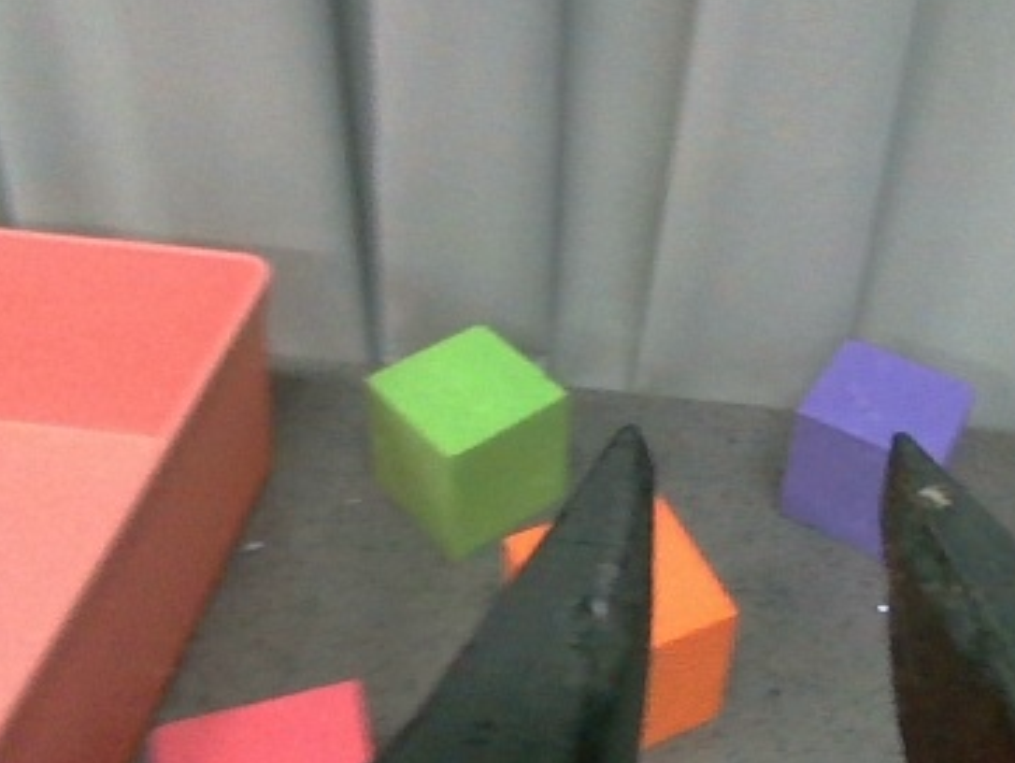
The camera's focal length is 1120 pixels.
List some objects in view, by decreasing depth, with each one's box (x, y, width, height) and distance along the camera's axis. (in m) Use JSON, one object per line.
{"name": "purple cube", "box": [782, 339, 194, 219], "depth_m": 0.472}
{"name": "green cube", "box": [367, 325, 202, 233], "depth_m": 0.439}
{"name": "orange cube", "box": [502, 499, 235, 247], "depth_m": 0.373}

